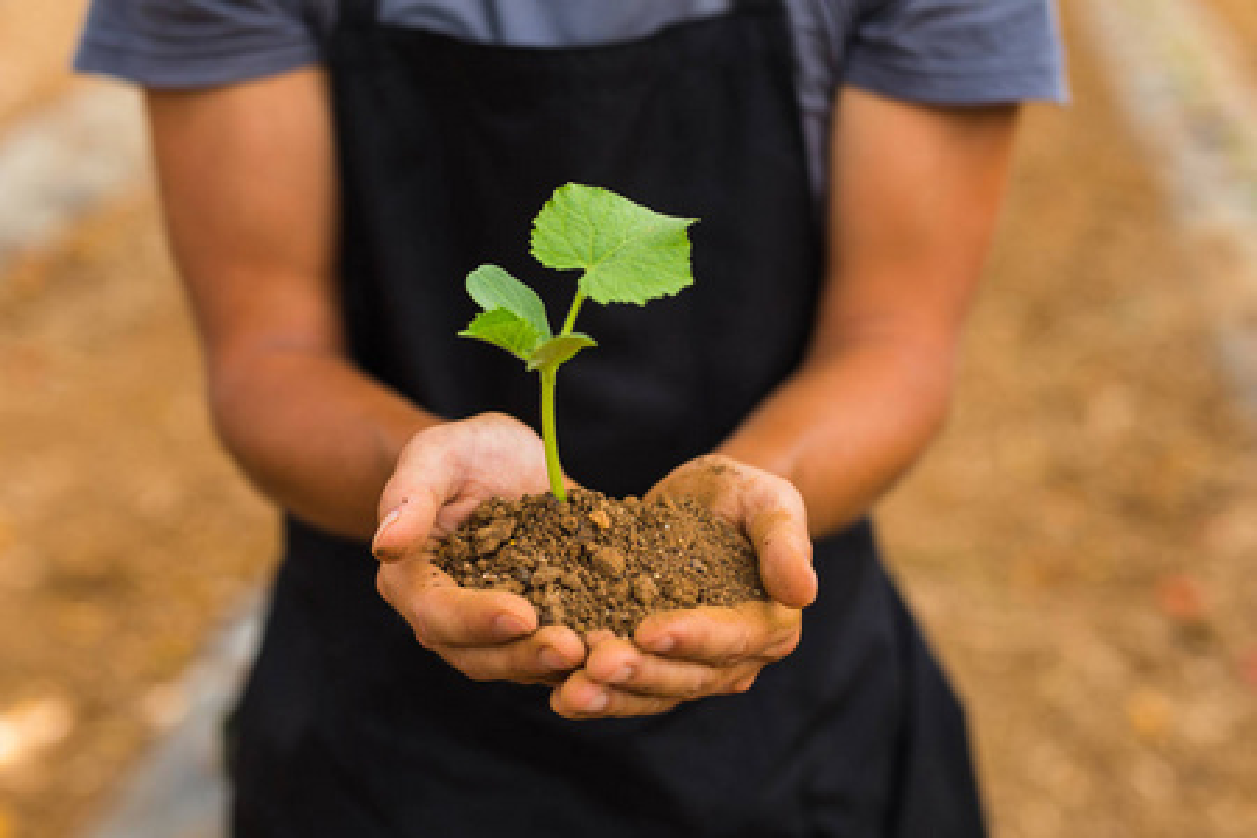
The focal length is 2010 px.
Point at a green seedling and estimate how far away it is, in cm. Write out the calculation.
Position in the image: (607, 277)
Endpoints: (520, 358), (641, 205)
Size in the image = √((641 - 520)² + (358 - 205)²) = 195 px
Physical size ≈ 8.0 cm
Depth = focal length × physical size / size in the image = 2010 × 8.0 / 195 = 82.5 cm
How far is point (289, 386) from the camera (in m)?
0.972
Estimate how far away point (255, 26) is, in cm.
96.4
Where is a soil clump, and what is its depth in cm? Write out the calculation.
Position in the image: (601, 557)
Endpoints: (439, 548), (758, 571)
Size in the image = √((758 - 439)² + (571 - 548)²) = 320 px
Physical size ≈ 13.0 cm
Depth = focal length × physical size / size in the image = 2010 × 13.0 / 320 = 81.7 cm
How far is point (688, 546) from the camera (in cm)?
82.3
